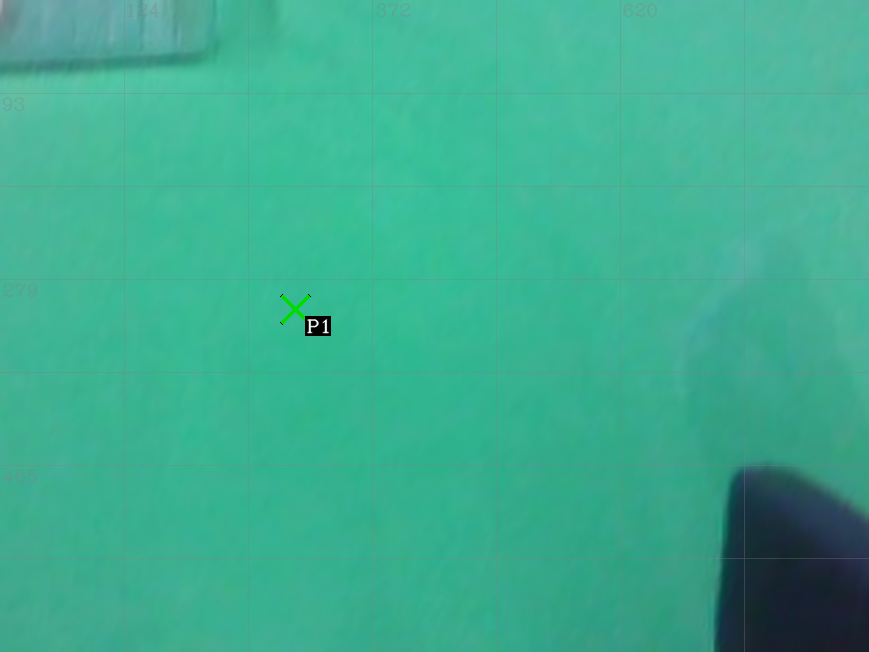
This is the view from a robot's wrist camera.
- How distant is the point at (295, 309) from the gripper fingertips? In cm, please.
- From the end effector fingertips to the point at (295, 309) it is 26.8 cm.
